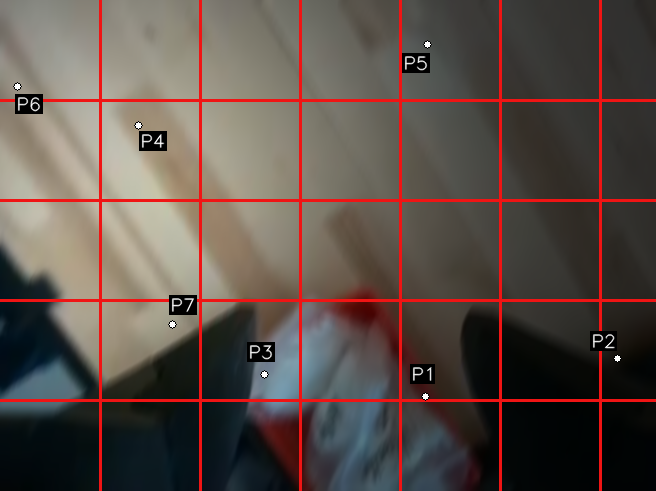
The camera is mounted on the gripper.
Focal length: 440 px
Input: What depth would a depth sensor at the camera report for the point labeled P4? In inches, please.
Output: approximately 12.5 in
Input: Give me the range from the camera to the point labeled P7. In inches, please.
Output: approximately 13.5 in
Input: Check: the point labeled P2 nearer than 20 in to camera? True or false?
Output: true
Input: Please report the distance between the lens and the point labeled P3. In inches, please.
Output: approximately 11.0 in
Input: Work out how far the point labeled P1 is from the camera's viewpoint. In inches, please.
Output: approximately 11.4 in
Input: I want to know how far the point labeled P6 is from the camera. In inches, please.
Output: approximately 12.5 in
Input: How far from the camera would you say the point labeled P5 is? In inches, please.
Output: approximately 11.5 in
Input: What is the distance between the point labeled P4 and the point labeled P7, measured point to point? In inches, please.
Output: approximately 5.9 in
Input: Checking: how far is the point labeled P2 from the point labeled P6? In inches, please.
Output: approximately 18.9 in
